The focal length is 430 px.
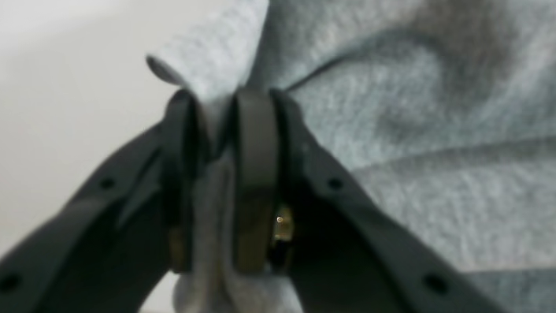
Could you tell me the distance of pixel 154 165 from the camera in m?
0.090

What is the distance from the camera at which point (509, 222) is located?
152 millimetres

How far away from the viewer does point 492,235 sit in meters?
0.152

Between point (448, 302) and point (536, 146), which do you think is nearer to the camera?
point (448, 302)

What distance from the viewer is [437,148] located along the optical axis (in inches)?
6.07

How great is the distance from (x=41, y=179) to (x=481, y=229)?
179 millimetres

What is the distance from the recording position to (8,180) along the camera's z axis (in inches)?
7.34

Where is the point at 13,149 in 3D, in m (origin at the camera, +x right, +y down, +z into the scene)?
(-0.120, -0.003, 0.181)

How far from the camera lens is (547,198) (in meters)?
0.152

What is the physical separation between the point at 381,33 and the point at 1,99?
15.9 centimetres

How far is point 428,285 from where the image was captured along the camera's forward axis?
0.066m

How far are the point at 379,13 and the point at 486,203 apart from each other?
73 millimetres

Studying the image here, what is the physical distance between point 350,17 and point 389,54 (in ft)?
0.059

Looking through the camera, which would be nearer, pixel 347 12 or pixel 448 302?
pixel 448 302

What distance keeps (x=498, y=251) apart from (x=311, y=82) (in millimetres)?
84

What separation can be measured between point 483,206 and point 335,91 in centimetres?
6.3

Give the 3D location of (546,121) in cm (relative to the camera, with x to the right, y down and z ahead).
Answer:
(8.7, -1.2, 15.0)

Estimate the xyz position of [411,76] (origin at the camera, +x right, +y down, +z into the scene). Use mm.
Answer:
(42, -26, 142)

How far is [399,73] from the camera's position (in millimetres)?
142

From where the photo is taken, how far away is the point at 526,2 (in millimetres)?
131
